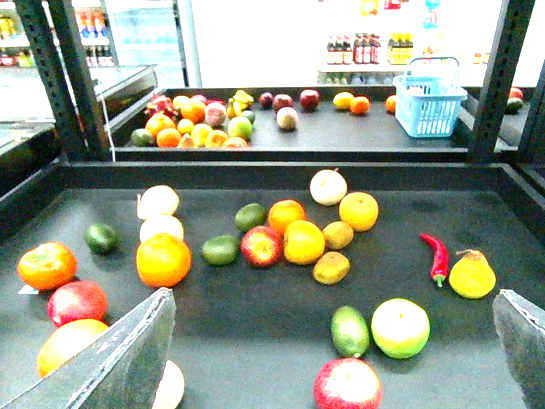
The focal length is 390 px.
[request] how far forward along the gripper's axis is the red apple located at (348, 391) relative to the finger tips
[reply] 0.227 meters
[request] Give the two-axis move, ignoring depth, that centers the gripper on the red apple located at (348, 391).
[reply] Right by 0.052 meters, down by 0.352 meters
